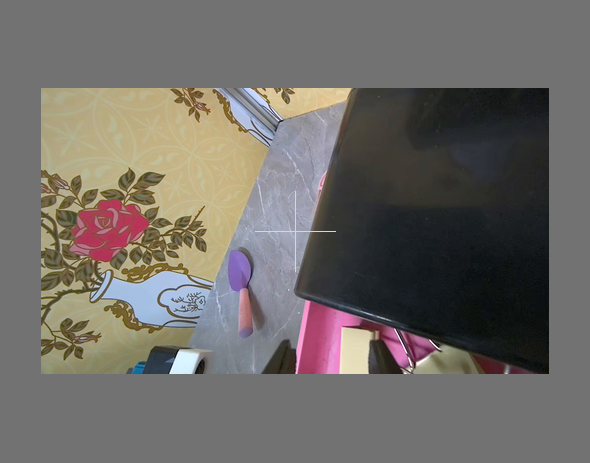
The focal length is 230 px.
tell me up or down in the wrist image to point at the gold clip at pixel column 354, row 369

down

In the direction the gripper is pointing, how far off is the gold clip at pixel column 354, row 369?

roughly 4.0 centimeters

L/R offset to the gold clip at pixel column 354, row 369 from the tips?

1.9 centimeters right

